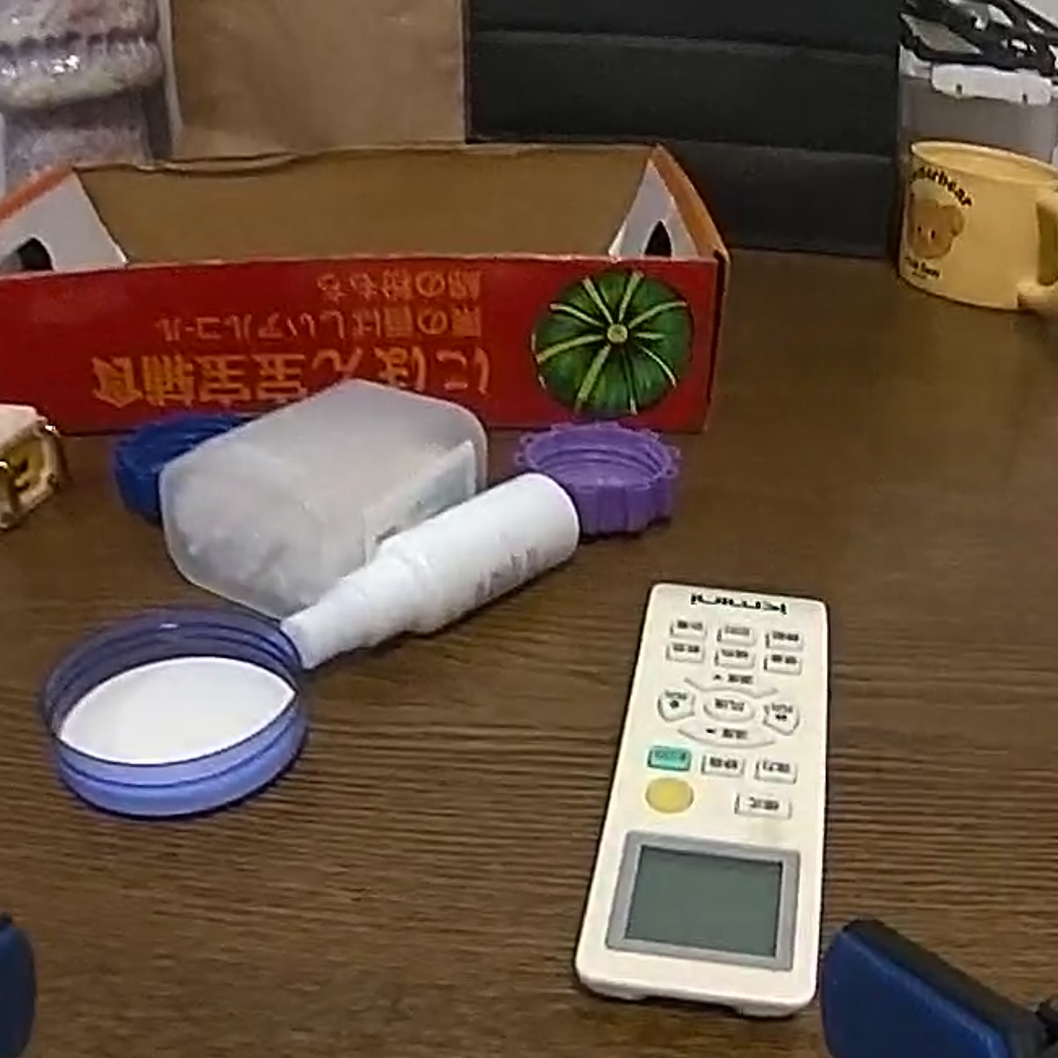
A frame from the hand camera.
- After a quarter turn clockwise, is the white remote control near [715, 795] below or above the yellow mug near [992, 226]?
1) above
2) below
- 1
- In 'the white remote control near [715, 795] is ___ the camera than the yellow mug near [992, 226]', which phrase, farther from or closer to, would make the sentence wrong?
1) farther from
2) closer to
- 1
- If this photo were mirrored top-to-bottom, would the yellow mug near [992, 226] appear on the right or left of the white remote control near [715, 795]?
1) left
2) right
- 2
